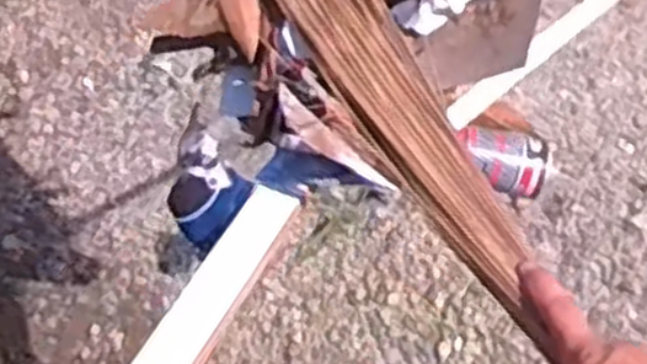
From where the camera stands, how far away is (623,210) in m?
1.504

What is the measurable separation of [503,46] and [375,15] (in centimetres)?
10.4

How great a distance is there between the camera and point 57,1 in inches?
70.34

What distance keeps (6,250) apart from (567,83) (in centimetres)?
96.3

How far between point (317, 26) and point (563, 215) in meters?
0.876

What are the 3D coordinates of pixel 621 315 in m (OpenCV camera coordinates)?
(0.456, 0.205, 1.461)

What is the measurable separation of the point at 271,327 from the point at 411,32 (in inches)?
34.27

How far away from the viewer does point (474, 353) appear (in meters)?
1.466

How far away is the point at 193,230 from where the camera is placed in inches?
30.82

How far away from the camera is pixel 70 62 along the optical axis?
5.701ft

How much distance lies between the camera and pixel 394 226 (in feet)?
5.078

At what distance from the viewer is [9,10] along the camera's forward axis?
180.0 cm

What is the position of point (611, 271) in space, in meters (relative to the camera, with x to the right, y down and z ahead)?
(0.446, 0.139, 1.478)

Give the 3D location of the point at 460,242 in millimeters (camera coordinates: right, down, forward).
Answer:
(96, 42, 674)

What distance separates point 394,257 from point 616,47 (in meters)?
0.519

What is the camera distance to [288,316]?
155.4 centimetres

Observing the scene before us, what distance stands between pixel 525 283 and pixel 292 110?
20.7cm

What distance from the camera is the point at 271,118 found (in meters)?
0.770
